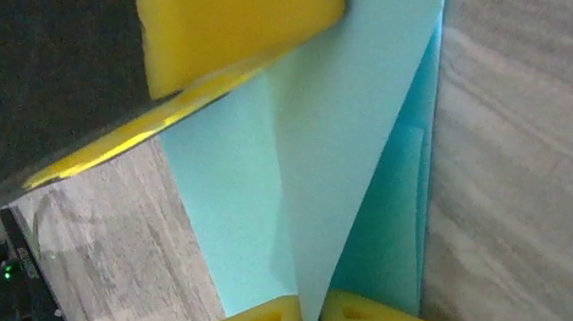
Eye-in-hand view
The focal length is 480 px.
How far is the paper plane @ (x=361, y=97) from the end of the gripper fingers? Measure in centimetres. No need to be exact. Reply in plain English. Answer: Something like 4 cm.
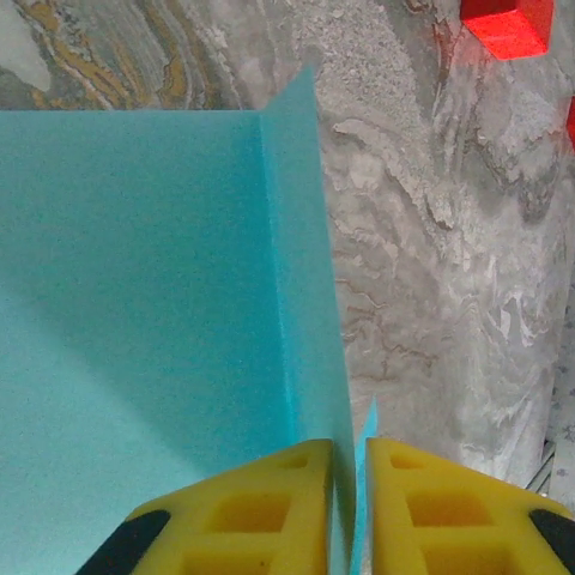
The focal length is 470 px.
How far is the paper plane @ (x=132, y=298) from the end of the gripper fingers? Measure in centimetres. No need to be exact. Reply in plain English. Answer: Something like 7 cm.
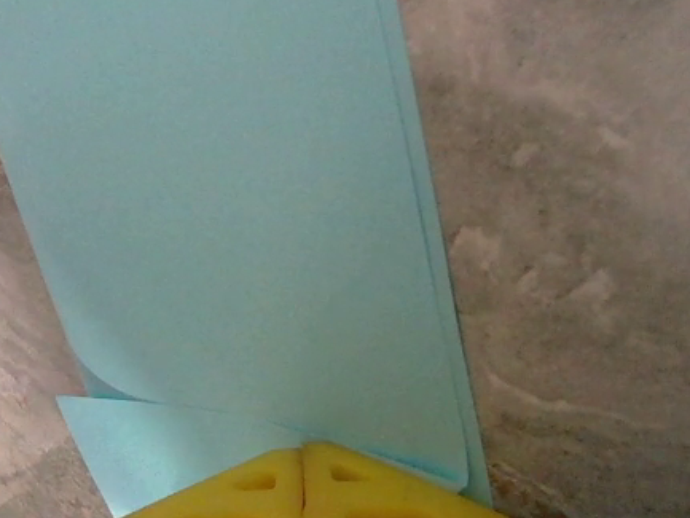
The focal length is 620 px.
How far is the paper plane @ (x=207, y=145) from the end of the gripper fingers? Measure in centimetres. No need to be exact. Reply in plain English. Answer: Something like 5 cm.
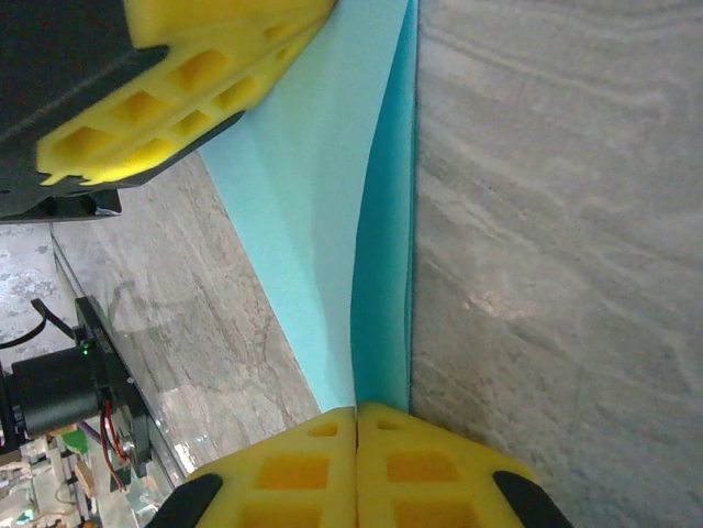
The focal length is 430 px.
How far is the paper @ (x=320, y=210) from the end of the gripper fingers? Measure in centimetres. No need to be exact. Reply in plain English. Answer: Something like 5 cm.
